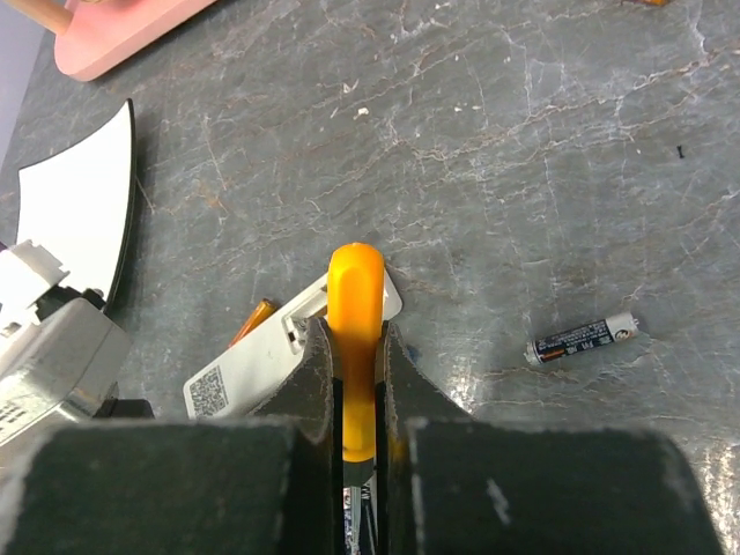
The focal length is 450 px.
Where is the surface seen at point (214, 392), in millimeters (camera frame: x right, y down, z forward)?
(-89, 67, 263)

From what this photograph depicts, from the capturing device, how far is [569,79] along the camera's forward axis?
0.214 meters

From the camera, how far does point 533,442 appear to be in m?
0.034

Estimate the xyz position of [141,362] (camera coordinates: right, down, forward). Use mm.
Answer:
(-172, 64, 341)

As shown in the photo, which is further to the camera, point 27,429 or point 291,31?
point 291,31

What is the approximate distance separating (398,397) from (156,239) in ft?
1.095

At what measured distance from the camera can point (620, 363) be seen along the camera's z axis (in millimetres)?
177

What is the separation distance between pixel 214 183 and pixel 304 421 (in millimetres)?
301

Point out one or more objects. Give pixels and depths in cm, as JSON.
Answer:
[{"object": "dark battery", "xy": [582, 343], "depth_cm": 17.8}, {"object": "orange-handled screwdriver", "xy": [355, 295], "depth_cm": 12.0}, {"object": "white remote", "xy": [289, 347], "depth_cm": 24.0}]

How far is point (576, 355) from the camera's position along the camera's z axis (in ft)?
0.610

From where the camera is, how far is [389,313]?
0.233 m

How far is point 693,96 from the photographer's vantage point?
18.4 cm

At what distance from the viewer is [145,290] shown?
0.360 metres

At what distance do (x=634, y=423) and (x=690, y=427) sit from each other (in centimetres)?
1.8

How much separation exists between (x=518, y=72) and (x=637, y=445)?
0.235 metres

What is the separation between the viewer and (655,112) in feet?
0.625

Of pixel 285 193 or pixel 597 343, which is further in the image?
pixel 285 193

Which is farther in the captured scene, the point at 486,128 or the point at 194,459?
the point at 486,128
